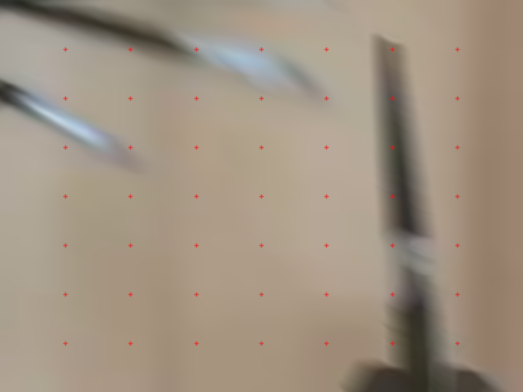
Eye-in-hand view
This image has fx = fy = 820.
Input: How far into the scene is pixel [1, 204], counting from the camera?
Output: ~28.3cm
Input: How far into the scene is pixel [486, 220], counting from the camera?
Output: ~32.7cm
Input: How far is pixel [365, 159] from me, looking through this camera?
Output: ~31.5cm
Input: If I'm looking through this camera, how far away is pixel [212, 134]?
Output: ~30.1cm
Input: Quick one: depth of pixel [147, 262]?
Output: ~29.4cm
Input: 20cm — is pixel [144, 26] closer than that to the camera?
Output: no
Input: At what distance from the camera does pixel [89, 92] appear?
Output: ~29.2cm
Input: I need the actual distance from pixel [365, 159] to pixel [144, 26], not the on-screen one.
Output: ~9.4cm
